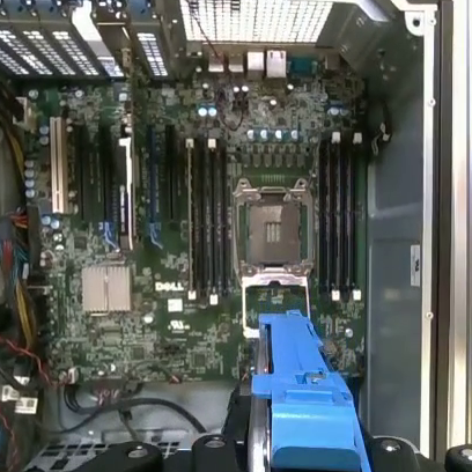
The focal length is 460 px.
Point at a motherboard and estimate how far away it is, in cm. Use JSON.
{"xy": [197, 223], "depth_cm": 43.8}
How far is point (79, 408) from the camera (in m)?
0.450
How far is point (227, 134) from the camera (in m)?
0.434
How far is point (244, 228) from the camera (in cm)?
44.1
